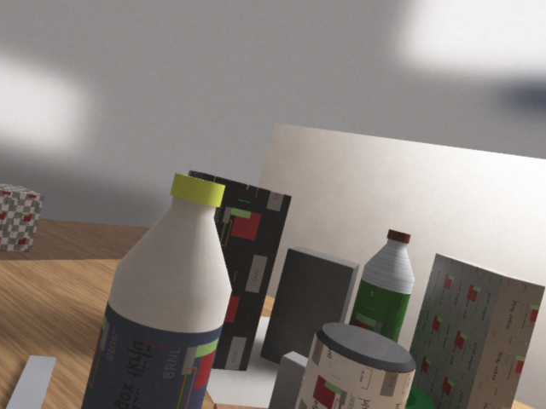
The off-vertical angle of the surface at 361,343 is 90°.
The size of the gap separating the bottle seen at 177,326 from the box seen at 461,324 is 11 inches.
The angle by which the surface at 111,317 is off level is 90°.
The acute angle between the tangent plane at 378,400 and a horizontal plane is 90°.
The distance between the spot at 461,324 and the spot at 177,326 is 14 inches.
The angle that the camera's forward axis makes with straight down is 89°.
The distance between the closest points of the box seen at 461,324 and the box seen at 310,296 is 4 inches.
